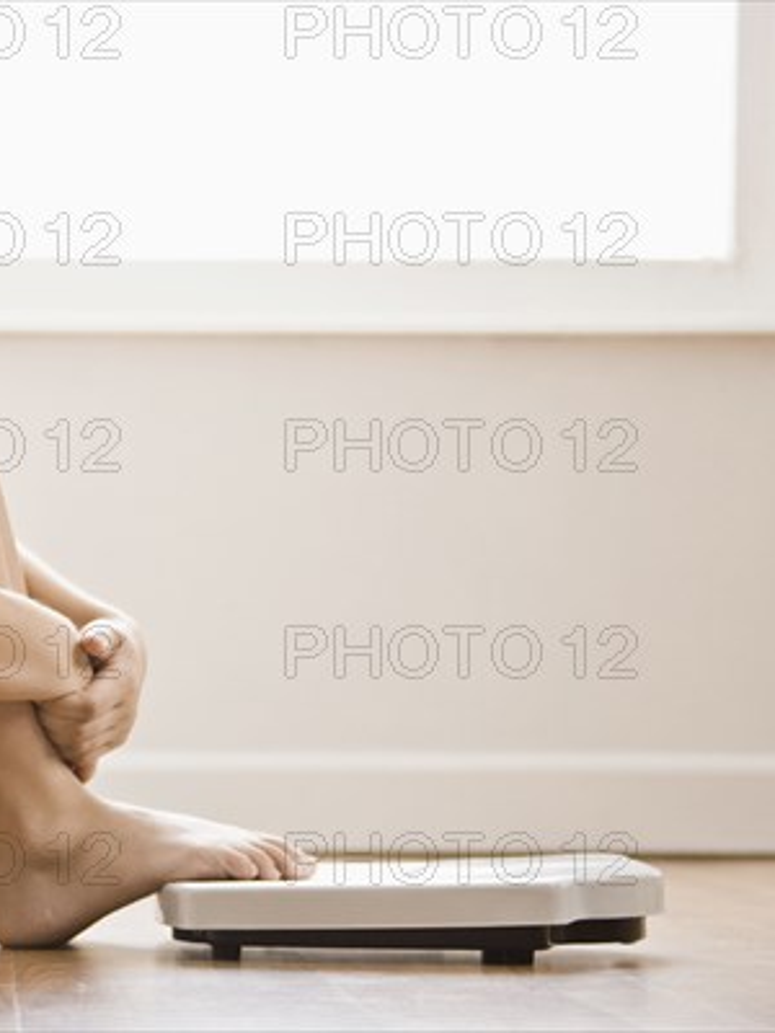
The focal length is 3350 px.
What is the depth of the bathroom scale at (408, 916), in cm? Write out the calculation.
Edge pixels: (160, 919), (663, 903)
Physical size: about 33.7 cm
Apparent size = sqrt((663 - 160)^2 + (919 - 903)^2) = 503 px
Distance = focal length * physical size / apparent size = 3350 * 33.7 / 503 = 224.4 cm
